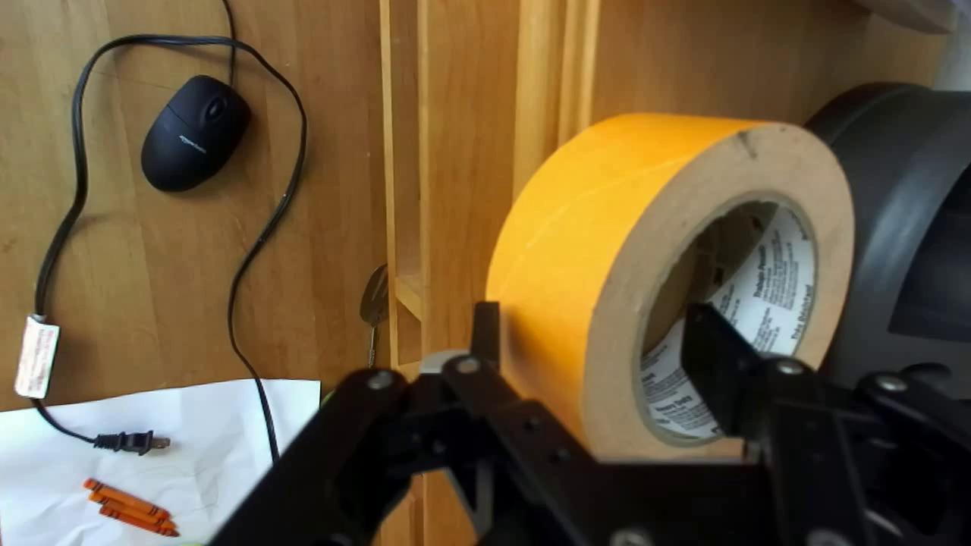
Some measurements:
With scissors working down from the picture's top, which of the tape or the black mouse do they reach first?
the black mouse
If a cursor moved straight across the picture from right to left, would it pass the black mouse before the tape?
no
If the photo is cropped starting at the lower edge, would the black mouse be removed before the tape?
no
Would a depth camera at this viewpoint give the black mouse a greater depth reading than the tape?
yes
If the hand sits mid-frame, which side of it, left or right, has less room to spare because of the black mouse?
left
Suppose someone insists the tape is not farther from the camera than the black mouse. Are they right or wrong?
right
